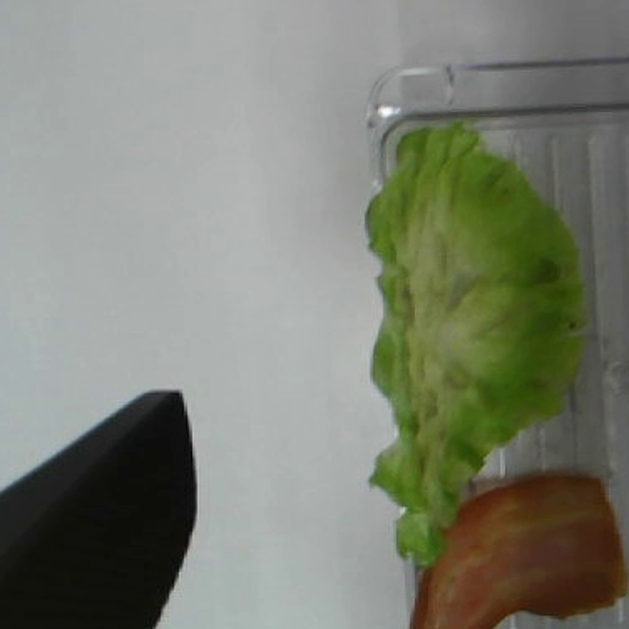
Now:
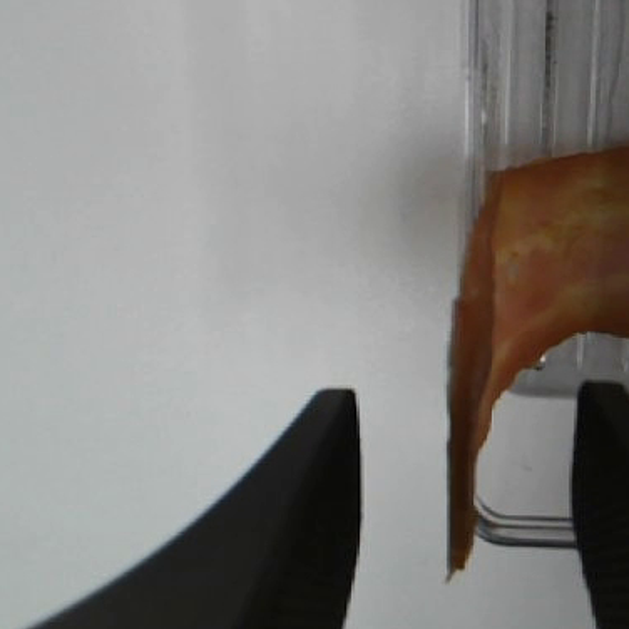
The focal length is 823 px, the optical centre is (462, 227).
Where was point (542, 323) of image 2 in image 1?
[479, 618]
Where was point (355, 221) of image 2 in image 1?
[341, 543]
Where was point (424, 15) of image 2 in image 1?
[379, 401]
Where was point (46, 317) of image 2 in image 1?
hidden
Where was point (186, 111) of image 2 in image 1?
[217, 476]
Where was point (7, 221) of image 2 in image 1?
hidden
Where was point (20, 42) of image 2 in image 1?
hidden
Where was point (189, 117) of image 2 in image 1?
[219, 481]
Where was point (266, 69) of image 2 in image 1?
[272, 444]
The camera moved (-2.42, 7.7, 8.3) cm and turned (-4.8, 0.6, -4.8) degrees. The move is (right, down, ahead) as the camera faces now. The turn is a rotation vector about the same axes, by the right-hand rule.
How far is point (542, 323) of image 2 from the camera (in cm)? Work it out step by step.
In image 1: (479, 618)
Lens distortion: small
With the camera's turn undone = (479, 618) rotated by (4.8, -0.6, 4.8) degrees = (441, 536)
Parallax in y = 536 - 323 = 213 px
Pixels from centre = 536 - 227 = 309 px
Depth = (focal length * move down - pixels from centre * move ahead) / parallax = (823 * 7.7 - 309 * 8.3) / 213 = (6337.1 - 2564.7) / 213 = 3772.4 / 213 = 17.7 cm
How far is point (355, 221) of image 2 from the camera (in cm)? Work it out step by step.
In image 1: (341, 543)
Lens distortion: small
With the camera's turn undone = (341, 543) rotated by (4.8, -0.6, 4.8) degrees = (313, 456)
Parallax in y = 456 - 221 = 235 px
Pixels from centre = 456 - 227 = 229 px
Depth = (focal length * move down - pixels from centre * move ahead) / parallax = (823 * 7.7 - 229 * 8.3) / 235 = (6337.1 - 1900.7) / 235 = 4436.4 / 235 = 18.9 cm
